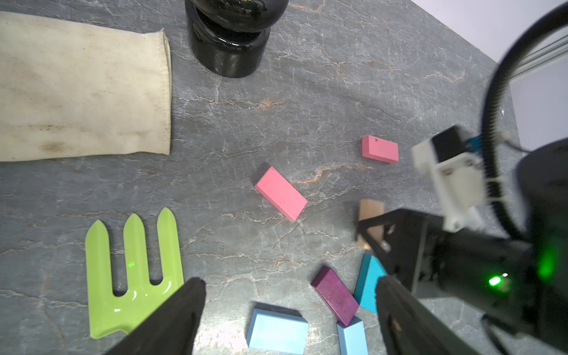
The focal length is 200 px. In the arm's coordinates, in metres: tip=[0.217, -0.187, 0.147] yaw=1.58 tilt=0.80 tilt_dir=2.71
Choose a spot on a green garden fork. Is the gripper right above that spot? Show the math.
Green garden fork: pixel (132, 277)
Where the gripper would land: (235, 253)
Offset right in the image ≈ -0.089 m
Offset up in the image ≈ -0.015 m
Image right, in the arm's axes = (cos(yaw), sin(yaw)) = (cos(1.58), sin(1.58)) = (-0.009, 1.000)
Image up, in the arm's axes = (-sin(yaw), cos(yaw)) = (-1.000, -0.009)
Move = offset right × image right + offset up × image up = -0.089 × (-0.009, 1.000) + (-0.015) × (-1.000, -0.009) = (0.016, -0.089) m
Goal = tip + move = (0.217, -0.187) + (0.016, -0.089) = (0.233, -0.276) m
Length of the move = √(0.016² + (-0.089)²) = 0.090 m
Lined up (within 0.02 m)? 0.090 ≥ 0.02, so no
